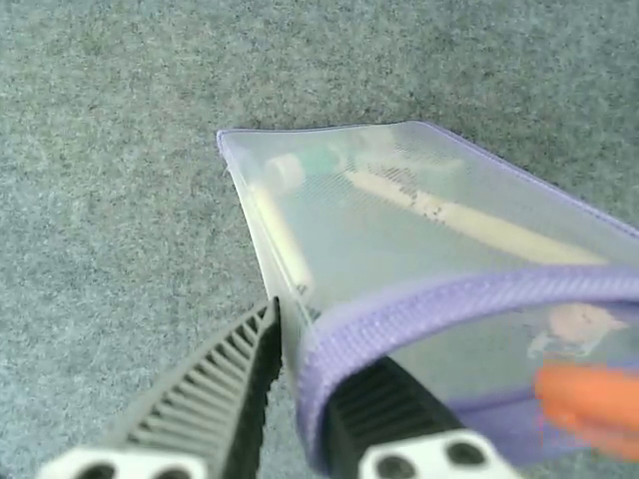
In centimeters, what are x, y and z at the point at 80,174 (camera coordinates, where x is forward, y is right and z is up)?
(28.6, -15.0, 4.2)

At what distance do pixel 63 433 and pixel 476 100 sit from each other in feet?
1.099

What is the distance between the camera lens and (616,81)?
29.2cm

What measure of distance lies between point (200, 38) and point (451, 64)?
162 millimetres

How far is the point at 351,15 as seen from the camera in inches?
11.47

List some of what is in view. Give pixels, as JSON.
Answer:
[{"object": "pencil", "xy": [469, 222]}]

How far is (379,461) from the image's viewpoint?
7.3 centimetres

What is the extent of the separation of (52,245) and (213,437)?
25.3cm

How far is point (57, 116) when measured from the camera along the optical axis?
287 millimetres

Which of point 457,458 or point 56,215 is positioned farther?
point 56,215

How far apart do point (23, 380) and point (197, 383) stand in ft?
0.819

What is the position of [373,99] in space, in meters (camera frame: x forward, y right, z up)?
(0.290, 0.036, 0.090)

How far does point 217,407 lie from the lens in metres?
0.089

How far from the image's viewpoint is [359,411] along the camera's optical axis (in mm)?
89

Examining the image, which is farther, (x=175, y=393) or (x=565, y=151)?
(x=565, y=151)

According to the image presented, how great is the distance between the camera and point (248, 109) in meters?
0.289

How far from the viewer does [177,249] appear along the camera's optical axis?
11.22 inches
